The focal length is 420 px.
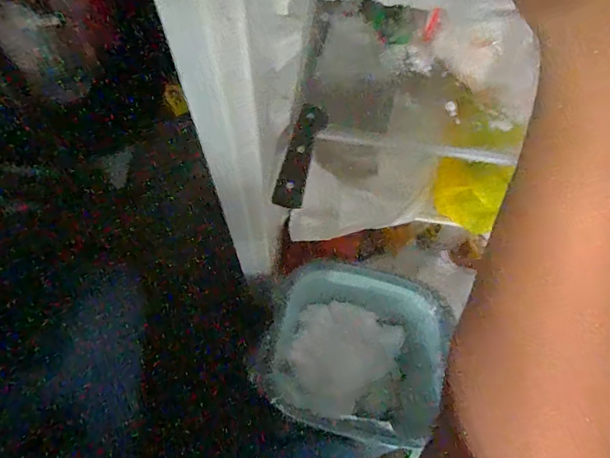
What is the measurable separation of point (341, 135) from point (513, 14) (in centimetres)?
20.0

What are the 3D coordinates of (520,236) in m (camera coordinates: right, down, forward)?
(0.126, 0.004, 0.251)

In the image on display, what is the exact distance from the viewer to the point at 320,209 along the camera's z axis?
1.856 ft

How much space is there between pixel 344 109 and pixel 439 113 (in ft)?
0.370

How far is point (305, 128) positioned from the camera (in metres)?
0.422

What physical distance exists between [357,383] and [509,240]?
1.425 feet

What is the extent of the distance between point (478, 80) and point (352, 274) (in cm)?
31.8

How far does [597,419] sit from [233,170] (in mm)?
283

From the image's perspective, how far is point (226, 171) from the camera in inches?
13.48

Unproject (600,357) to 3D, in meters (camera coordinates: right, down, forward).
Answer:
(0.162, 0.071, 0.236)

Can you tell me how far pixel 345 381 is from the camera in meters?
0.626

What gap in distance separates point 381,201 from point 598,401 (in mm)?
351

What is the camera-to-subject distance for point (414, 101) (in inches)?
18.78

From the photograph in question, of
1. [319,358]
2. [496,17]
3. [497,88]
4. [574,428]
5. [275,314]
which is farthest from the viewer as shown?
[319,358]

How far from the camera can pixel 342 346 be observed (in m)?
0.653

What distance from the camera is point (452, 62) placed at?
46.4 centimetres

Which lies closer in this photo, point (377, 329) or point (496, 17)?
point (496, 17)

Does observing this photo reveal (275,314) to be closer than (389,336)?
Yes

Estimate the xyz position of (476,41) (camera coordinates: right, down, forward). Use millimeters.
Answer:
(179, -194, 438)

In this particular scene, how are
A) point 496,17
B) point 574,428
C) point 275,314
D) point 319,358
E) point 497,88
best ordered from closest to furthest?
1. point 574,428
2. point 496,17
3. point 497,88
4. point 275,314
5. point 319,358

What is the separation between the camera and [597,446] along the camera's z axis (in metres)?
0.227

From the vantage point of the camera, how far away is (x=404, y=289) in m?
0.637
